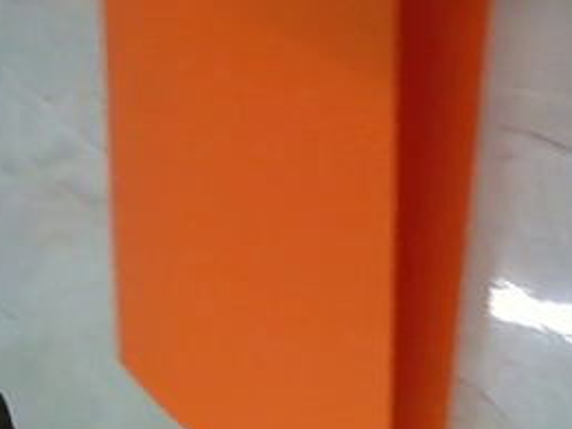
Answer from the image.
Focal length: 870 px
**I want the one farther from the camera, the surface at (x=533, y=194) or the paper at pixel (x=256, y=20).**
paper at pixel (x=256, y=20)

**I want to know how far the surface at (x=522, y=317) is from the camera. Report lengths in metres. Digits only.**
0.150

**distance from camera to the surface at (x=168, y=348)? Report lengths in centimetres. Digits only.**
21.8

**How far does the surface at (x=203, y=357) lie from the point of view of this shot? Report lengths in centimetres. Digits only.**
21.1

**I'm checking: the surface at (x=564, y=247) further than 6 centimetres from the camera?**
Yep

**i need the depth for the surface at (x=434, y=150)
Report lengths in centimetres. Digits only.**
15.1

